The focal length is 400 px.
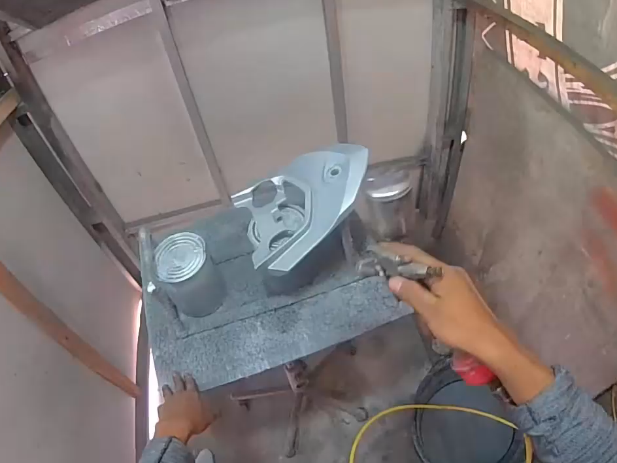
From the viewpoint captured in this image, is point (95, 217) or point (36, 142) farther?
point (95, 217)

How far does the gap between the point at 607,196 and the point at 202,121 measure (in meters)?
1.217

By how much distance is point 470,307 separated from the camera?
1.152ft

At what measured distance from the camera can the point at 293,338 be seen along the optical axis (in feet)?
2.317

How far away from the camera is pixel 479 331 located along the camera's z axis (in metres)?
0.343

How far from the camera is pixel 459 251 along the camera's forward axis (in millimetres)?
1564

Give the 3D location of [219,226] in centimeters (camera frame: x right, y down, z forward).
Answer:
(-19.6, -1.3, 88.1)

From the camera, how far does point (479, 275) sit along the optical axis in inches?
57.47

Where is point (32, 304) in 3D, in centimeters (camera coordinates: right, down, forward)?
(-78.4, 20.1, 93.8)

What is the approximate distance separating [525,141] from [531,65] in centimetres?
22.9

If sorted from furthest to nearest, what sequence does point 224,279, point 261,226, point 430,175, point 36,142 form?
point 430,175 > point 36,142 > point 224,279 > point 261,226

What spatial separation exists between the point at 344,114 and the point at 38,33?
1.080 m

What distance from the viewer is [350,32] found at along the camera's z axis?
118.5cm

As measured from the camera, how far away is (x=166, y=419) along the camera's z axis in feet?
1.653

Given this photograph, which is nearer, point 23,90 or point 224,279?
point 224,279

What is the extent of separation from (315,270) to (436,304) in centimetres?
43.5

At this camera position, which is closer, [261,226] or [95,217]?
[261,226]

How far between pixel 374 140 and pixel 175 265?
102.8cm

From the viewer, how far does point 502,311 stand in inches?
53.47

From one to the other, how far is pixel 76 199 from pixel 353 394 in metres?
1.263

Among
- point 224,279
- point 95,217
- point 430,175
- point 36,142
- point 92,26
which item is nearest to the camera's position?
point 224,279

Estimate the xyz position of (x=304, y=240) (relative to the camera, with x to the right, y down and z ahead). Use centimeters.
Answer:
(-0.6, 1.5, 63.5)

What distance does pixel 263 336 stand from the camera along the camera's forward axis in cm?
71.4
